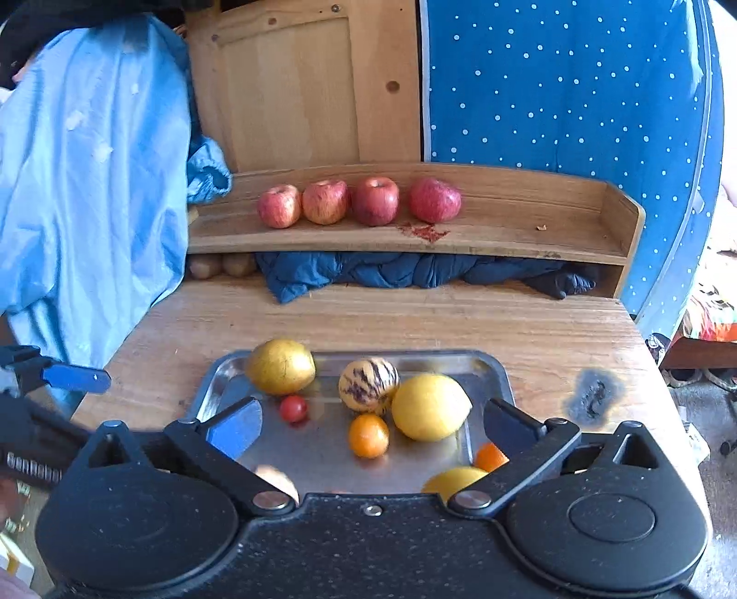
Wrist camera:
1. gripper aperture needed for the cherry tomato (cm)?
2.7 cm
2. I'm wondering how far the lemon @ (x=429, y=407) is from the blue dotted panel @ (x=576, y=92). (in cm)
45.7 cm
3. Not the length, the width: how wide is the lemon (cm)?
6.1 cm
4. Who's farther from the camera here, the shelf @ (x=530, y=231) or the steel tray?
the shelf
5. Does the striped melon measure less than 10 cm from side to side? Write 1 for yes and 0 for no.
1
